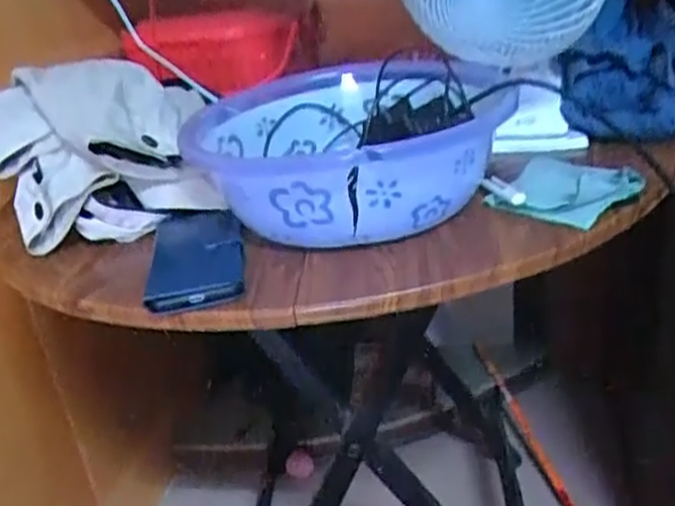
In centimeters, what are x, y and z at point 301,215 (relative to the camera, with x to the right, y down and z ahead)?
(-2.9, -3.0, 56.7)

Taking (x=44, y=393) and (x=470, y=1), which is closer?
(x=470, y=1)

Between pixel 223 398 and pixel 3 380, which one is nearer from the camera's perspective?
pixel 3 380

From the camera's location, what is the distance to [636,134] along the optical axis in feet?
2.471

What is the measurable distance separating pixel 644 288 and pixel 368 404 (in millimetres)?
574

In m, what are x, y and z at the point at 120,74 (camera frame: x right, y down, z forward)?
(-0.218, -0.180, 0.722)

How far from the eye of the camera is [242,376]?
1.362 m

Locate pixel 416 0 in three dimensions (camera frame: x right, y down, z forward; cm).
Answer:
(6.1, -19.6, 55.4)

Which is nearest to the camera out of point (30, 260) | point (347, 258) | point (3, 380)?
point (347, 258)

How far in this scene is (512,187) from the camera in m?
0.651

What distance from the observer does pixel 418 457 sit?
136.4cm

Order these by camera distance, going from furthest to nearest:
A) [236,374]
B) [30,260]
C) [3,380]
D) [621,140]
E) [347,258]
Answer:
[236,374], [3,380], [621,140], [30,260], [347,258]

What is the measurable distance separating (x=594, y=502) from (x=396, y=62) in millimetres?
847

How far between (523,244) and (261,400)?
93.7cm

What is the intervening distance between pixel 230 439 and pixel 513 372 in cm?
58.2

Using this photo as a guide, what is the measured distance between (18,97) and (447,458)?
99.8 centimetres

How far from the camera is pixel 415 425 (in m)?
1.430

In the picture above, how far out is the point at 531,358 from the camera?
1458mm

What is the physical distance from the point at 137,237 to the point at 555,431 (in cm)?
82.6

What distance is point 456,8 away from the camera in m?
0.612

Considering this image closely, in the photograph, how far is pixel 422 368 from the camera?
4.531 feet

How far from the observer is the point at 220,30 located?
41.95 inches

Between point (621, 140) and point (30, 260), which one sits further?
point (621, 140)
